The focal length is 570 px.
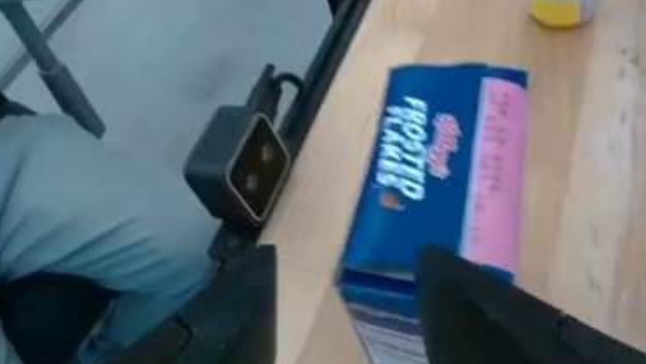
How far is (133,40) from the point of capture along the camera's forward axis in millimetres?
1844

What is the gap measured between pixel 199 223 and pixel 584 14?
0.462 m

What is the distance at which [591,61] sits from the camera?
1.013 ft

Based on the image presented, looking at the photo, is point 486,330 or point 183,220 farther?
point 183,220

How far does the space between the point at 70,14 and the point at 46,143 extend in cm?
162.0

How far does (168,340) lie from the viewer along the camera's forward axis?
0.066 meters

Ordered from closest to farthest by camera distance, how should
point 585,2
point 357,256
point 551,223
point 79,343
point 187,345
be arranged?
1. point 187,345
2. point 357,256
3. point 551,223
4. point 585,2
5. point 79,343

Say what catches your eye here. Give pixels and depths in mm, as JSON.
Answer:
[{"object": "box", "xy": [437, 230], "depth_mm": 130}]

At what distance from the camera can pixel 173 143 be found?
59.64 inches

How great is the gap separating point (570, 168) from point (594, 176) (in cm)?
1.1

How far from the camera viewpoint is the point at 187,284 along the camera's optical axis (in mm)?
665

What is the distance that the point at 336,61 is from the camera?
1.165 feet

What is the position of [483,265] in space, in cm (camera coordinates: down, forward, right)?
(1.8, 12.5, 3.5)

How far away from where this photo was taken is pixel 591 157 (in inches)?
10.87

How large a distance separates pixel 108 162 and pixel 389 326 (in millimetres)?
584

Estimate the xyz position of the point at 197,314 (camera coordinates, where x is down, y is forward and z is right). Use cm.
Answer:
(1.7, 7.4, -1.7)

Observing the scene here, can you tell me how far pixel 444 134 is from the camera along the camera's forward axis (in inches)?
5.68

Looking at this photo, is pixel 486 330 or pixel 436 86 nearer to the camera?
pixel 486 330
